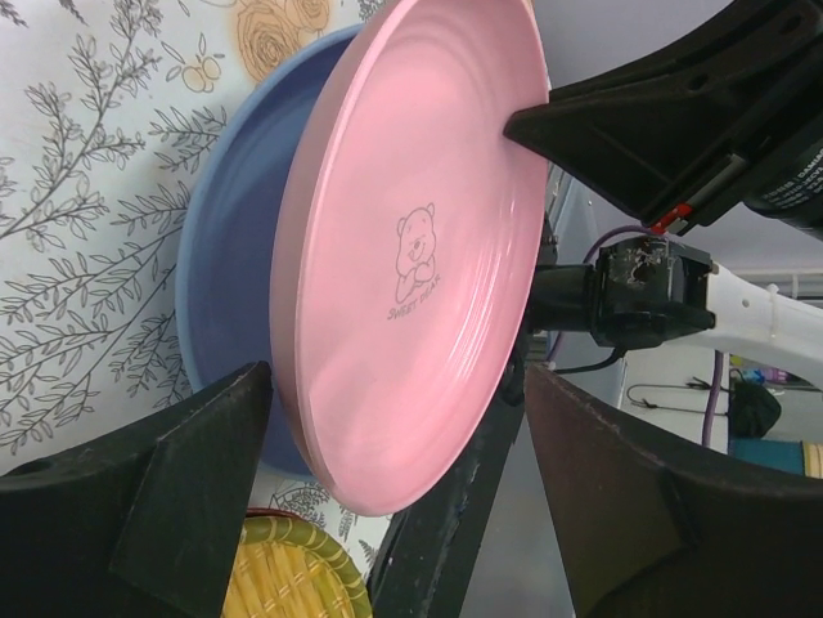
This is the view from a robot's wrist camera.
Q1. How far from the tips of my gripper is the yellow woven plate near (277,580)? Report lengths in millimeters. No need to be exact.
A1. 117 mm

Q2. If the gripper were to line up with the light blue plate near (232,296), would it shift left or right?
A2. Left

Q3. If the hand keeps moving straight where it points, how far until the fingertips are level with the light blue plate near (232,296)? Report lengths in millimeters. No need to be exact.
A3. 47 mm

